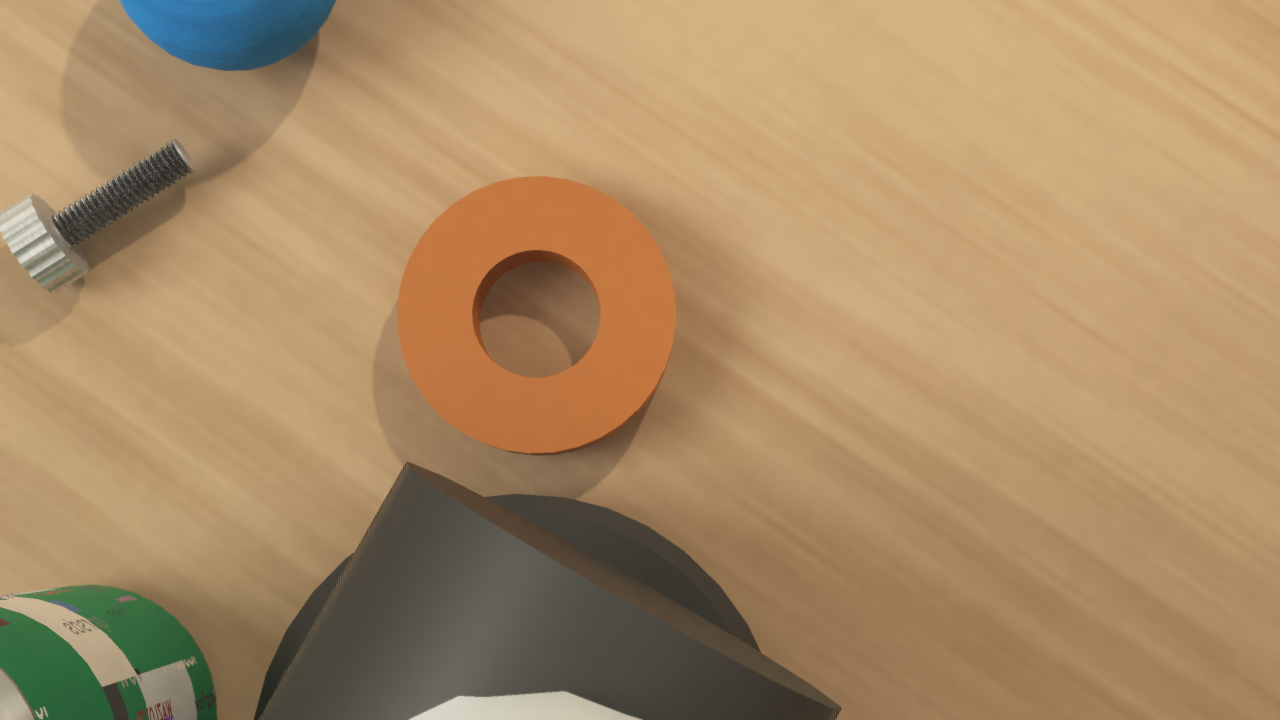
Measured from the camera, the bolt at x=64, y=231 is 40.0 cm away.
Relative to pixel x=461, y=585, pixel x=17, y=252 is further back by 12.5 cm.
Out of pixel x=778, y=666 and pixel x=629, y=523, the one further from the camera is pixel x=629, y=523.
Going straight from the bolt at x=64, y=231 to pixel x=629, y=523 covers 16.1 cm.
Pixel x=671, y=382 has a depth from the camera of 41.2 cm.
Pixel x=34, y=165 has a depth from the camera of 41.7 cm.
